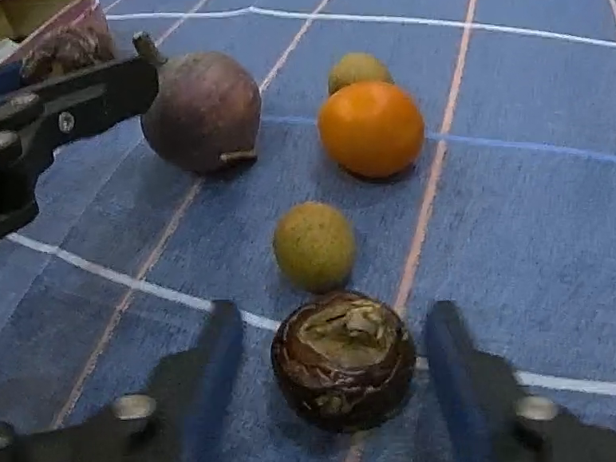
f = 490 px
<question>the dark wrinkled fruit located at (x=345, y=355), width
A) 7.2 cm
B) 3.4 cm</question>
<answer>B) 3.4 cm</answer>
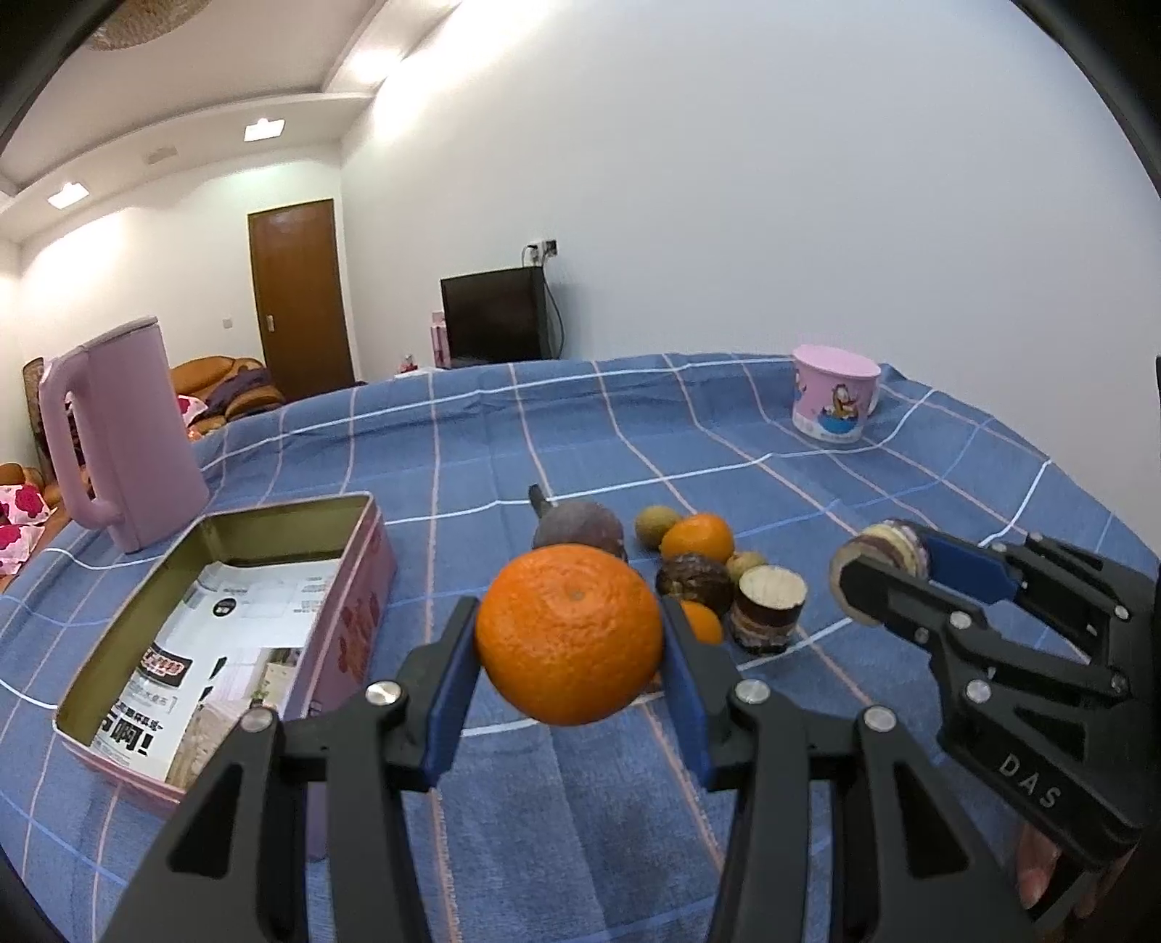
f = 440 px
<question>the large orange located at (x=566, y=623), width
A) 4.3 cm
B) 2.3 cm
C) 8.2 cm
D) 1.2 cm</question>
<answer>A) 4.3 cm</answer>
